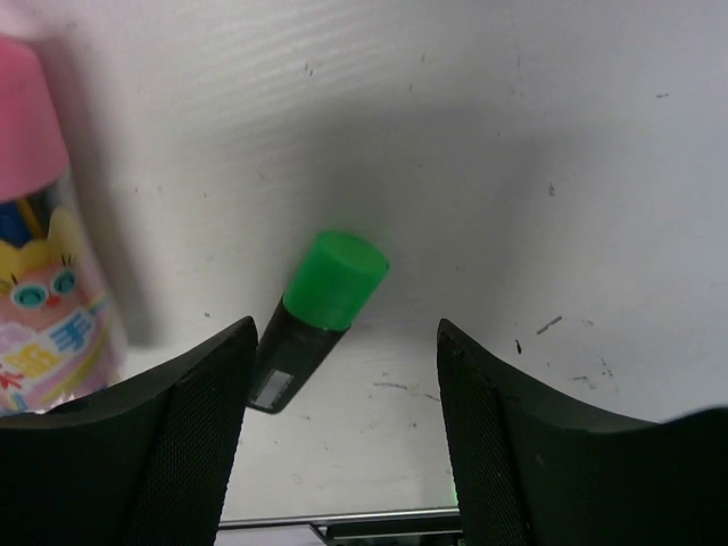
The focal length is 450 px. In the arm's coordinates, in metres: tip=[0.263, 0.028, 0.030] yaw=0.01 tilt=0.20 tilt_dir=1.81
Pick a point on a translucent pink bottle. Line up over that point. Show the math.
Translucent pink bottle: pixel (61, 338)
Going straight down, the gripper lands at: (347, 311)
Gap right in the image ≈ -0.087 m
Gap up in the image ≈ 0.006 m, ignoring height (the point only appears below the landing spot because of the viewpoint)
Image right, in the arm's axes = (cos(yaw), sin(yaw)) = (cos(0.01), sin(0.01)) = (1.000, 0.010)
Image up, in the arm's axes = (-sin(yaw), cos(yaw)) = (-0.010, 1.000)
Move = gap right * image right + gap up * image up = -0.087 * (1.000, 0.010) + 0.006 * (-0.010, 1.000) = (-0.087, 0.005) m
Target = tip + move = (0.263, 0.028) + (-0.087, 0.005) = (0.176, 0.033) m
Length of the move = sqrt((-0.087)^2 + 0.005^2) = 0.087 m
Lined up before moving (within 0.02 m)? 0.087 >= 0.02, so no
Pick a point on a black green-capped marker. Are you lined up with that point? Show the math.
Black green-capped marker: pixel (342, 270)
Going straight down, the gripper lands at: (347, 311)
Gap right in the image ≈ -0.001 m
Gap up in the image ≈ 0.018 m
Image right, in the arm's axes = (cos(yaw), sin(yaw)) = (cos(0.01), sin(0.01)) = (1.000, 0.010)
Image up, in the arm's axes = (-sin(yaw), cos(yaw)) = (-0.010, 1.000)
Move = gap right * image right + gap up * image up = -0.001 * (1.000, 0.010) + 0.018 * (-0.010, 1.000) = (-0.001, 0.018) m
Target = tip + move = (0.263, 0.028) + (-0.001, 0.018) = (0.262, 0.046) m
Length of the move = sqrt((-0.001)^2 + 0.018^2) = 0.018 m
Lined up (within 0.02 m)? 0.018 < 0.02, so yes
